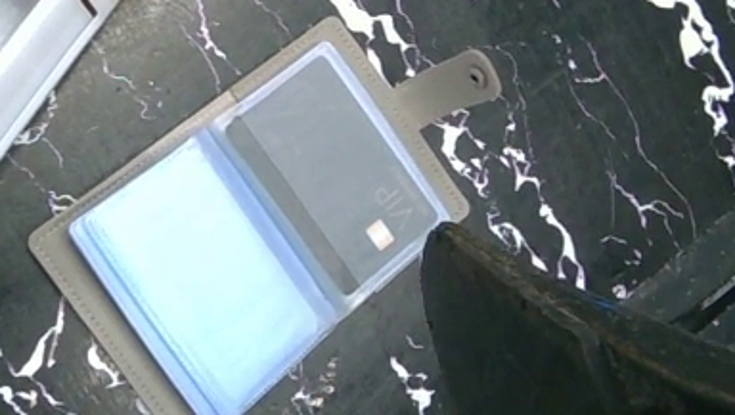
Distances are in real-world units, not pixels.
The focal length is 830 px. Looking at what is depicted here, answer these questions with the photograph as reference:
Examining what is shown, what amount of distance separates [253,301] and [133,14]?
0.403 ft

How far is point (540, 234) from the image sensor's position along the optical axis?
39.5cm

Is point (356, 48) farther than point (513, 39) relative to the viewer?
No

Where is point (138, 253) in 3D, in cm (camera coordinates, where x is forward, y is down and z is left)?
(29.9, 1.7, 8.4)

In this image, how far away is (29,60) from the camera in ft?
0.86

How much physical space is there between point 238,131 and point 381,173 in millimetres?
63

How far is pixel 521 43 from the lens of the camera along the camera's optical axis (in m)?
0.39

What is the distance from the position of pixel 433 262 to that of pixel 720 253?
1.073 ft

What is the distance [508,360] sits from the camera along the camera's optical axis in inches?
4.70

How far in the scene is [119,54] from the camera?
0.31 metres

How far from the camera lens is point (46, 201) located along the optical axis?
301mm

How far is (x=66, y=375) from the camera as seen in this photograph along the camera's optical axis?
304mm

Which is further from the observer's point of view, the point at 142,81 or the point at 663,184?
the point at 663,184

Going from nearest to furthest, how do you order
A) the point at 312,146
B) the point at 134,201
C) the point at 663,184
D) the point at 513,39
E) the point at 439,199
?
the point at 134,201 → the point at 312,146 → the point at 439,199 → the point at 513,39 → the point at 663,184

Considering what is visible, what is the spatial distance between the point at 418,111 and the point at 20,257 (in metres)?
0.18

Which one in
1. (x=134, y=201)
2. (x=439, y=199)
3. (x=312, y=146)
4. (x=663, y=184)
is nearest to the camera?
(x=134, y=201)

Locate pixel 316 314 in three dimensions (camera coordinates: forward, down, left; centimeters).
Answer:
(33.4, 4.2, 2.1)

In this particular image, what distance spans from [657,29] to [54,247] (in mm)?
300

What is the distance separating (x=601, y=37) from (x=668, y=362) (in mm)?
343

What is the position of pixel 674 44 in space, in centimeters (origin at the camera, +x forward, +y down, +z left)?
(43.0, -7.9, -14.4)

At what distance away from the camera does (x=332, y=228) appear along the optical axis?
13.39 inches

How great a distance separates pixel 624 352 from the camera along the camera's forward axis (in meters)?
0.09

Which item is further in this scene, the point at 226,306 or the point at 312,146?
the point at 312,146
